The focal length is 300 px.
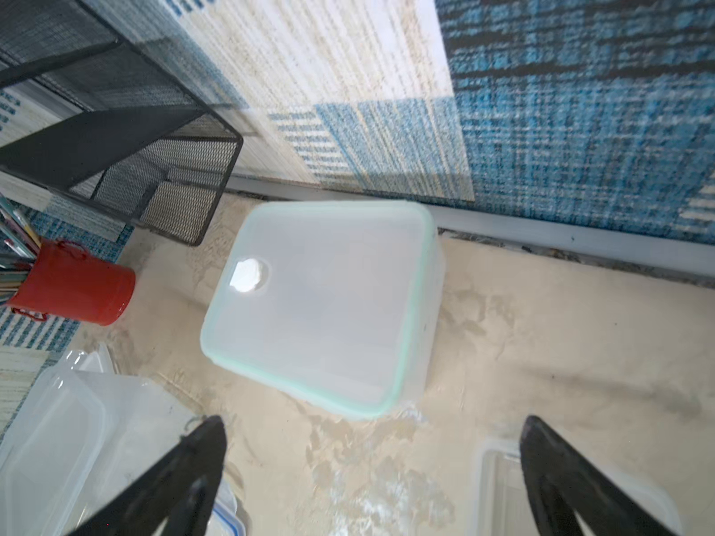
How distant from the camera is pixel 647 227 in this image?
0.22 metres

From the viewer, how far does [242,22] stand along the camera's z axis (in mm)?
219

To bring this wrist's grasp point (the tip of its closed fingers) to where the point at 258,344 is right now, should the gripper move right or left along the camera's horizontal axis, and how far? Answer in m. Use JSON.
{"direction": "left", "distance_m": 0.081}

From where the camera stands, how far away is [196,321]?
1.320 ft

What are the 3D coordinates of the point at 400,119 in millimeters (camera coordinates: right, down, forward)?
(34, -109, 234)

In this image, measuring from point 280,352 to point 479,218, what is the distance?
20.9 centimetres

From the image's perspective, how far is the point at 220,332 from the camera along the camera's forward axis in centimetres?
26.0

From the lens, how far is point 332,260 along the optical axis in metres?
0.23

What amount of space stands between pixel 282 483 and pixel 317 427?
53mm

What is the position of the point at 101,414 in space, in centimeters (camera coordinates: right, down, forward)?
(-23.2, 12.4, 28.8)

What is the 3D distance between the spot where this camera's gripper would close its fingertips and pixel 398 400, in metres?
0.09

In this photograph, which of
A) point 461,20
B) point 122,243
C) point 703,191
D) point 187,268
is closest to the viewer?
point 461,20

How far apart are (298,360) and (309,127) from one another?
0.21m

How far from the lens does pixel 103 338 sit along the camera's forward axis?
1.625ft

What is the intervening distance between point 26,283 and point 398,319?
1.613 feet

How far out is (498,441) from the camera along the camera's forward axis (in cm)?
20.4

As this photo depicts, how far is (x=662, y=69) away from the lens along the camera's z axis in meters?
0.13

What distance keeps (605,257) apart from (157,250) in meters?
0.59

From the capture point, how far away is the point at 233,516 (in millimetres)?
281

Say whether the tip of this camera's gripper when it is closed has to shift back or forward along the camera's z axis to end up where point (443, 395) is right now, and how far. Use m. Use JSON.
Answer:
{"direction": "forward", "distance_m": 0.135}

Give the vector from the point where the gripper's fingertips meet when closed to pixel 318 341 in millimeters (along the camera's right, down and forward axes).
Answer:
(-32, -3, 116)

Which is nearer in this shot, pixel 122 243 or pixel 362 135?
pixel 362 135

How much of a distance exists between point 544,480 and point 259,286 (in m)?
0.22

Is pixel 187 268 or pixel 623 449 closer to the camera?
pixel 623 449

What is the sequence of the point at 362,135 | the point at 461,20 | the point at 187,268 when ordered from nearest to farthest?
the point at 461,20, the point at 362,135, the point at 187,268

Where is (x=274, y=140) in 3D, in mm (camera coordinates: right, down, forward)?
(-94, -136, 347)

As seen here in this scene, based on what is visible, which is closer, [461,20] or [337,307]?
[461,20]
